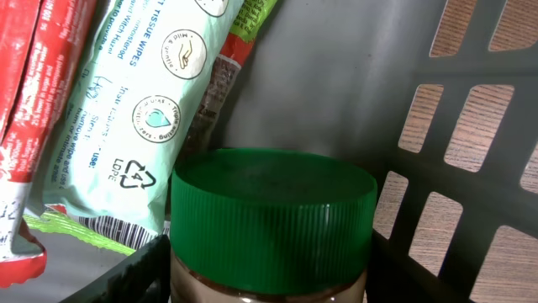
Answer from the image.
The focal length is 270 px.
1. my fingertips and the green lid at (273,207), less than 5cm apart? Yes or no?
yes
